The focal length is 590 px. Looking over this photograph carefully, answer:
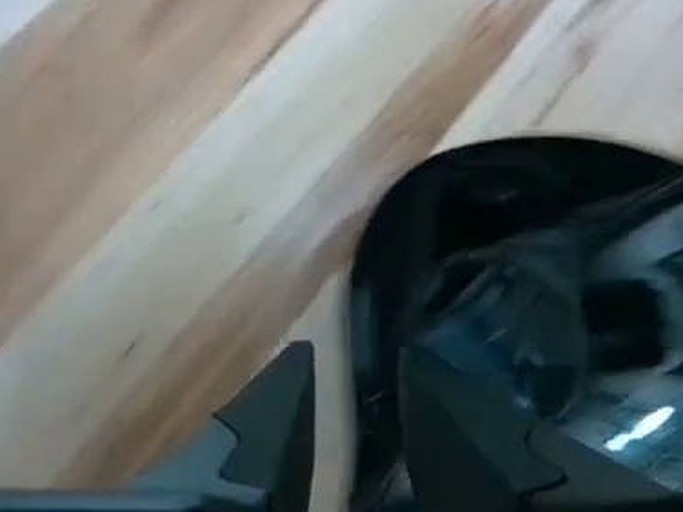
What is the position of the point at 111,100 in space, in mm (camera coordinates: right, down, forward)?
(-51, -34, 129)

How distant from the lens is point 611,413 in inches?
4.55

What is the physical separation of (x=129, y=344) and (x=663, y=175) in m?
0.118

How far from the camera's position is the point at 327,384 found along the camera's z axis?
5.20 inches

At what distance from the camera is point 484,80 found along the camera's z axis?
15.6 cm

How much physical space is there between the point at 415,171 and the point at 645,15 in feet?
0.327

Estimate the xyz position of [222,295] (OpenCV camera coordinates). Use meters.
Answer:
(-0.026, 0.009, 0.129)

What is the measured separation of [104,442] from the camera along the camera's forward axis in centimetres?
11.7

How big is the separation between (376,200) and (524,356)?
5.0cm

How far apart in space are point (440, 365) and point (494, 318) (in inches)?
1.09

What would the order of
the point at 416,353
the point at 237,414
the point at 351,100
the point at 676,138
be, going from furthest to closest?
the point at 676,138 → the point at 351,100 → the point at 416,353 → the point at 237,414

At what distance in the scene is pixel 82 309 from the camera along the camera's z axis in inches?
4.73

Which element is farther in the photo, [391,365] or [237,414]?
[391,365]

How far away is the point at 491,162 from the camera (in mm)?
126

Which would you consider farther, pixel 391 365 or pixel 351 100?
pixel 351 100

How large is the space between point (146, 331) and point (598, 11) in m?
0.150

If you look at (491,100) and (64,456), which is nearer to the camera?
(64,456)

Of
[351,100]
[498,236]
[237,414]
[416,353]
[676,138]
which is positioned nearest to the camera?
[237,414]

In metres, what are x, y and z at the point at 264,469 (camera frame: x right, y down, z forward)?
(-0.008, 0.022, 0.060)

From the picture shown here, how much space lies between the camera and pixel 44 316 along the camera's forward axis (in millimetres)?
118

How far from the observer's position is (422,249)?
12.4cm

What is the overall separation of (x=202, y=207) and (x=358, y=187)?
3.7cm

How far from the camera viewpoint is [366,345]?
122 mm
